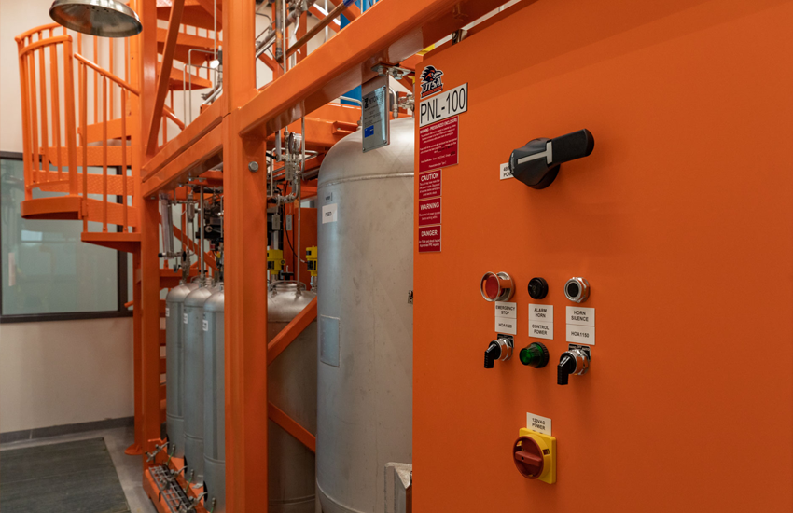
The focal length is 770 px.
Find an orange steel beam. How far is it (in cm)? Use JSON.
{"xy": [186, 138], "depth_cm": 401.9}
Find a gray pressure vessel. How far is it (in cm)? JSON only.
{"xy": [195, 381], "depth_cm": 446.8}
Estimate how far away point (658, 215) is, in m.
1.903
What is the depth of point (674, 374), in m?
1.888
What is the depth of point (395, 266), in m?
3.020
